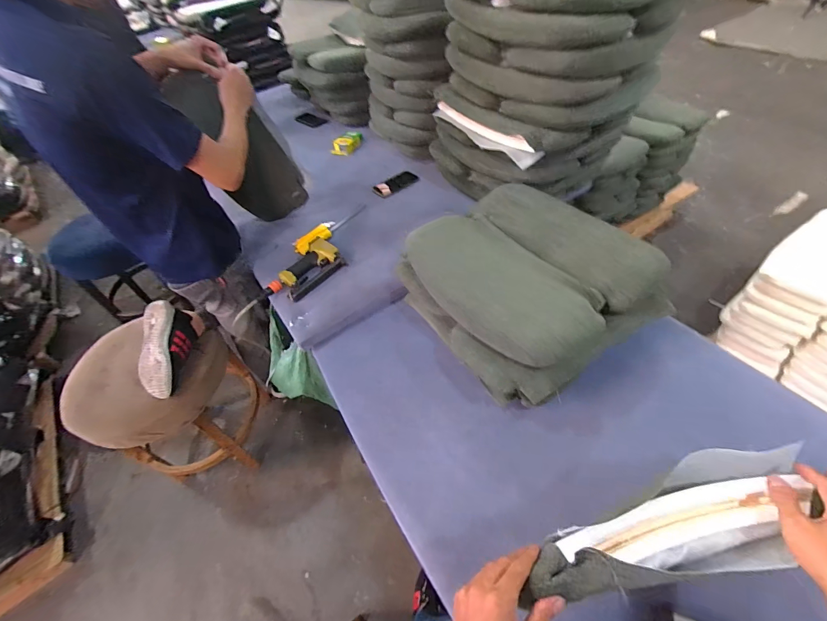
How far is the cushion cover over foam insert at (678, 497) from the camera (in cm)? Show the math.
Edges: (540, 553), (817, 510)
Physical span ≈ 32.3 cm
Apparent span = √((817 − 540)² + (553 − 510)²) = 280 px
Focal length ≈ 360 px
Distance = focal length × physical span ÷ apparent span = 360 × 32.3 ÷ 280 = 41.5 cm
